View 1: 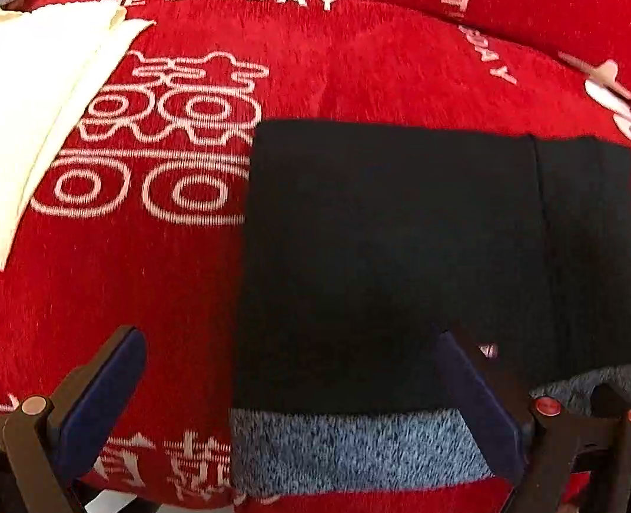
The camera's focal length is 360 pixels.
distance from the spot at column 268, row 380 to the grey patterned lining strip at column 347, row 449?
4.3 cm

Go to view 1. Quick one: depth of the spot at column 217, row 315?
19.8 cm

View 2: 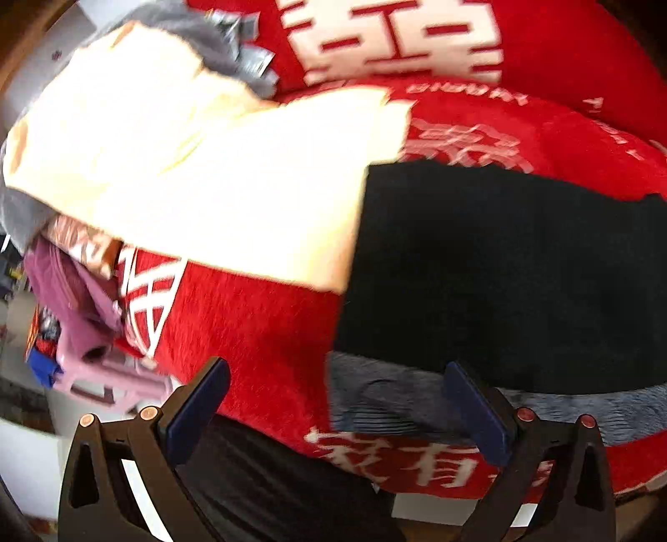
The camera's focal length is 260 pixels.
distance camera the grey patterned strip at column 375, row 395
11.6 cm

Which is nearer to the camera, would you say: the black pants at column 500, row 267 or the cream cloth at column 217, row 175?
the black pants

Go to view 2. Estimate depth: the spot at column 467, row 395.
8.1 cm

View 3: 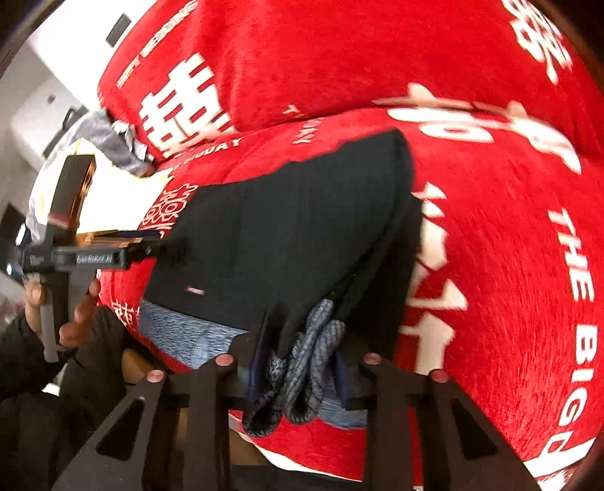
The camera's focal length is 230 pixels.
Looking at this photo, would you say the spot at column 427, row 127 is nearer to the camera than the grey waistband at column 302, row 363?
no

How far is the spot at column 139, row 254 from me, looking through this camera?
16.4 cm

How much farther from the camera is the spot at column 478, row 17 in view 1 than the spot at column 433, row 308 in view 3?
19.2 cm

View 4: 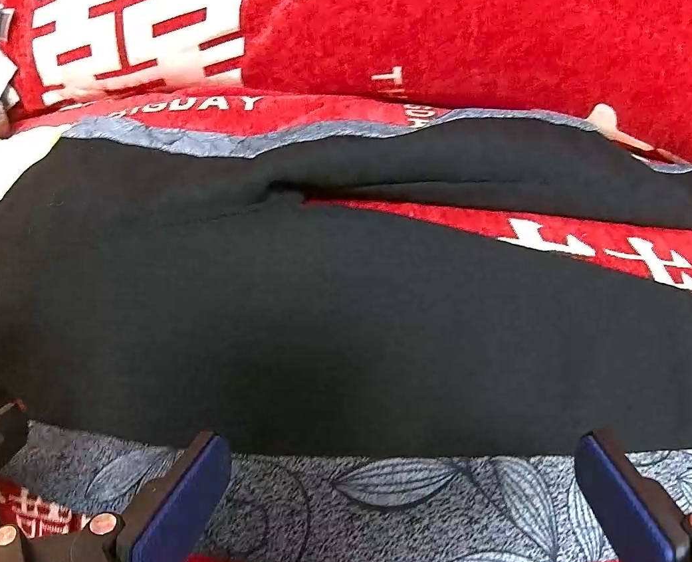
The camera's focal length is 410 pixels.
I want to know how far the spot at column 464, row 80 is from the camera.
40.9 cm

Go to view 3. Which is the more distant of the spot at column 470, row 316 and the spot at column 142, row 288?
the spot at column 142, row 288

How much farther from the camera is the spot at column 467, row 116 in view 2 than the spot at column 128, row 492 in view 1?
3.7 cm

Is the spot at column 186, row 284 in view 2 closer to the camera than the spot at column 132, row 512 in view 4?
no

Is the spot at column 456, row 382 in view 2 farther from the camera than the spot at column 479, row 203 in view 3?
no

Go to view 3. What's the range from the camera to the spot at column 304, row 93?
36.5 cm

